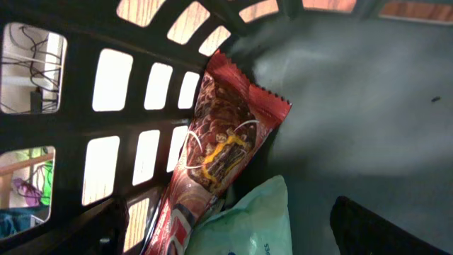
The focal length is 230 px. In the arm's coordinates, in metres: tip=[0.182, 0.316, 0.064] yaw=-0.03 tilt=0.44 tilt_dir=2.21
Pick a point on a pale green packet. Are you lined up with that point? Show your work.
Pale green packet: pixel (252, 223)
Spot straight below the gripper: (249, 173)
Gap right in the picture ≈ 0.008 m
Gap up in the picture ≈ -0.020 m
Picture right, in the arm's axes = (cos(yaw), sin(yaw)) = (cos(-0.03), sin(-0.03)) = (1.000, -0.030)
Picture up, in the arm's axes = (-sin(yaw), cos(yaw)) = (0.030, 1.000)
Move = gap right * picture right + gap up * picture up = 0.008 * (1.000, -0.030) + (-0.020) * (0.030, 1.000) = (0.007, -0.020) m
New position = tip + move = (0.182, 0.316) + (0.007, -0.020) = (0.189, 0.296) m
Length of the move = sqrt(0.007^2 + (-0.020)^2) = 0.021 m
Lined up (within 0.02 m)? 0.021 >= 0.02, so no
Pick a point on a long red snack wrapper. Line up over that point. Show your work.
Long red snack wrapper: pixel (220, 153)
Spot straight below the gripper: (249, 173)
Gap right in the picture ≈ -0.012 m
Gap up in the picture ≈ 0.016 m
Picture right, in the arm's axes = (cos(yaw), sin(yaw)) = (cos(-0.03), sin(-0.03)) = (1.000, -0.030)
Picture up, in the arm's axes = (-sin(yaw), cos(yaw)) = (0.030, 1.000)
Move = gap right * picture right + gap up * picture up = -0.012 * (1.000, -0.030) + 0.016 * (0.030, 1.000) = (-0.012, 0.016) m
New position = tip + move = (0.182, 0.316) + (-0.012, 0.016) = (0.170, 0.332) m
Length of the move = sqrt((-0.012)^2 + 0.016^2) = 0.02000 m
Lined up already (within 0.02 m)? 0.02000 >= 0.02, so no
